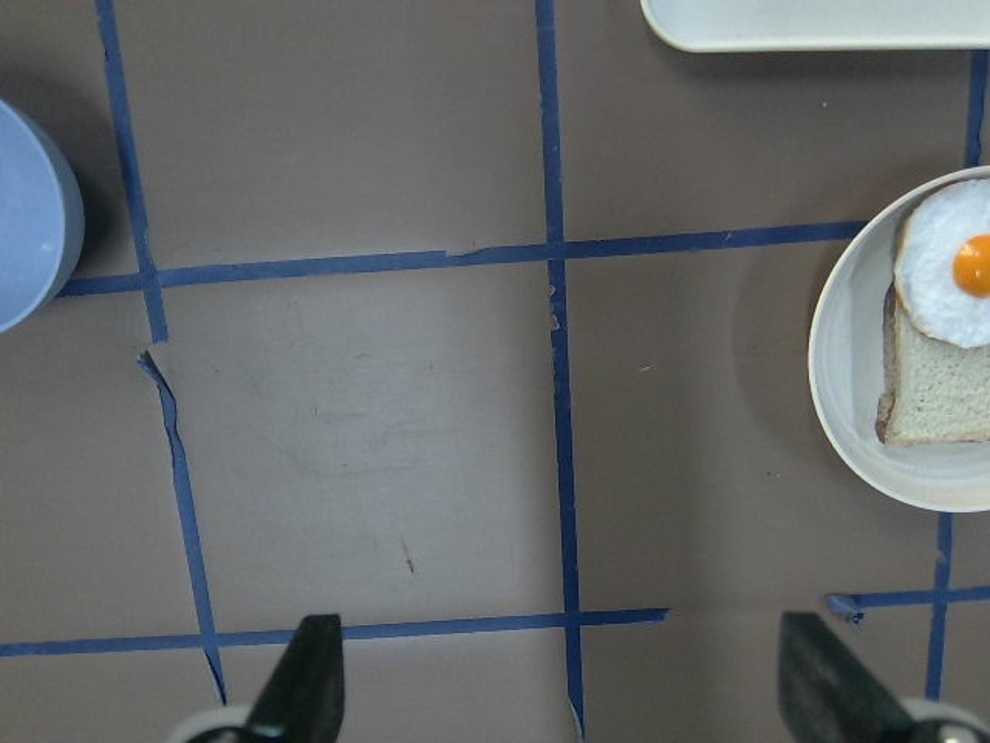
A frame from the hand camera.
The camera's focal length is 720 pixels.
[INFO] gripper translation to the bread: right by 0.240m, then up by 0.025m, then forward by 0.262m
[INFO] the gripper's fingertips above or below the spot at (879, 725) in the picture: above
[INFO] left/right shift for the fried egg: right by 0.229m
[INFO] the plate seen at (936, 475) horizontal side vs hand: right
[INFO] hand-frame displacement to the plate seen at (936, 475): right by 0.254m, then down by 0.036m, then forward by 0.279m
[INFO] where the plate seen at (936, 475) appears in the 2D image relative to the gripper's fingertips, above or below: above
